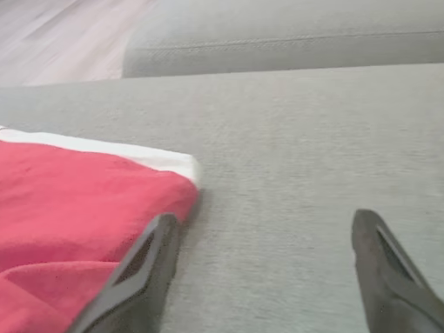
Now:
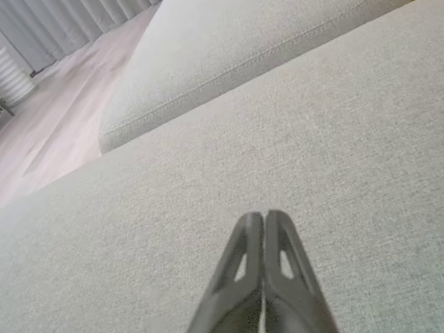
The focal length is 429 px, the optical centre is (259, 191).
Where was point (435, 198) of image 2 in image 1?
out of view
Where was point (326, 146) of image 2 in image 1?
out of view
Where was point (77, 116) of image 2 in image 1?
out of view
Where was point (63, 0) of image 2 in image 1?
out of view
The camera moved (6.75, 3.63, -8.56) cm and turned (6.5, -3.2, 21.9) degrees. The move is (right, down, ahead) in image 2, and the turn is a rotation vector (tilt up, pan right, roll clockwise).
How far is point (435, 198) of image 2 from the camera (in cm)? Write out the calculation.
Same point in image 1: out of view, so can't triangulate
Depth ≈ 22.3 cm
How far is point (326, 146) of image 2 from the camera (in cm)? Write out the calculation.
Same point in image 1: out of view, so can't triangulate
Depth ≈ 29.4 cm
